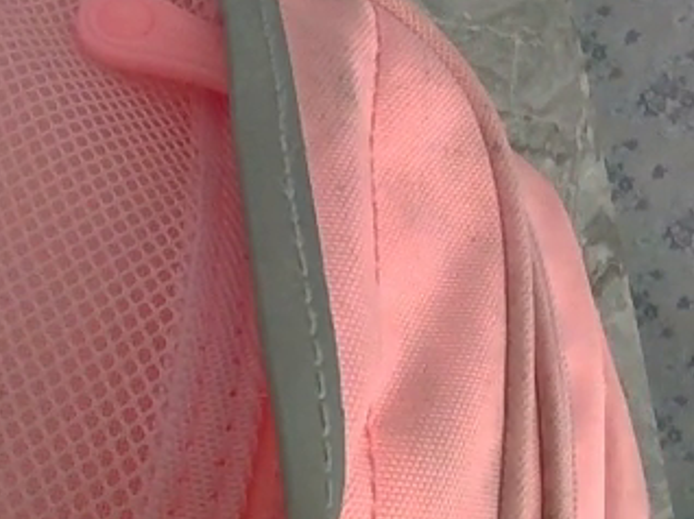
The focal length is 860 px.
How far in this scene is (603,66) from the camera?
2.528 ft

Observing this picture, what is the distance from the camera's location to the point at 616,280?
714mm

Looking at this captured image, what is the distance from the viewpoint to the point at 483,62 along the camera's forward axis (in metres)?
0.595

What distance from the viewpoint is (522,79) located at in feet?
2.070

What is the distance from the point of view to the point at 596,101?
0.780 metres

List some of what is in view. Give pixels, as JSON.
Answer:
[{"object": "grey trim strip", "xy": [282, 273]}]

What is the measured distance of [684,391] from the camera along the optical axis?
78.7 centimetres

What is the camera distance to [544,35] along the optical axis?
0.662 metres

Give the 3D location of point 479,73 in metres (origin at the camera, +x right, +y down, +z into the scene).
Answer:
(0.088, -0.125, 0.590)

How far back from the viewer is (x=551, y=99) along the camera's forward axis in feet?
2.160
